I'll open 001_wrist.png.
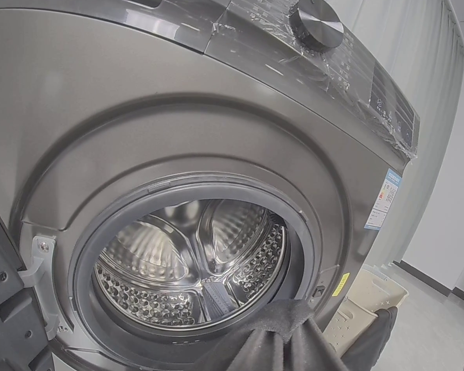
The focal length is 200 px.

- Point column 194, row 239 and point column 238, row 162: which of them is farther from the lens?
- It would be point column 194, row 239.
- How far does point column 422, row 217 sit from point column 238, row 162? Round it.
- Approximately 2.47 m.
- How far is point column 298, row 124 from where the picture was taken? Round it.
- Somewhere near 0.20 m.
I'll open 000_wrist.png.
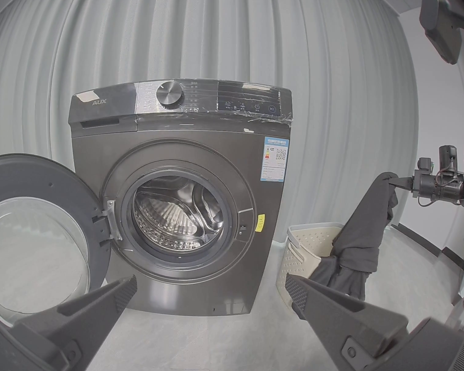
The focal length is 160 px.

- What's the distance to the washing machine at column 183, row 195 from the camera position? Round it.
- Approximately 0.70 m.
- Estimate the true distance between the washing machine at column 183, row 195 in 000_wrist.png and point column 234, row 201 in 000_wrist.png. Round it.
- The distance is about 0.35 m.
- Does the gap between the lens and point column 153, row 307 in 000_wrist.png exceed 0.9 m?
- no
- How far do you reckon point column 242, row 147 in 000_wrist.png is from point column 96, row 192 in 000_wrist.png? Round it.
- ~0.43 m
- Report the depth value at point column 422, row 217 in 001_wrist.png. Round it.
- Roughly 1.56 m.
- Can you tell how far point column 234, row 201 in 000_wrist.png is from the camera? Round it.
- It's about 0.43 m away.
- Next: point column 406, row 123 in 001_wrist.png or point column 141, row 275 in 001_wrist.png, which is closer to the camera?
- Pretty sure it's point column 406, row 123 in 001_wrist.png.
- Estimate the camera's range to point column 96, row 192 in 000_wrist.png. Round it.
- Roughly 0.35 m.
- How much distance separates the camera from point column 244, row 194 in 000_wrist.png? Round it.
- Somewhere near 0.43 m.
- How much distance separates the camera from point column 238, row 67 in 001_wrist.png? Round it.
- 0.16 m or so.
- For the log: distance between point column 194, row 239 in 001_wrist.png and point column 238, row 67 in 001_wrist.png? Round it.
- approx 0.46 m
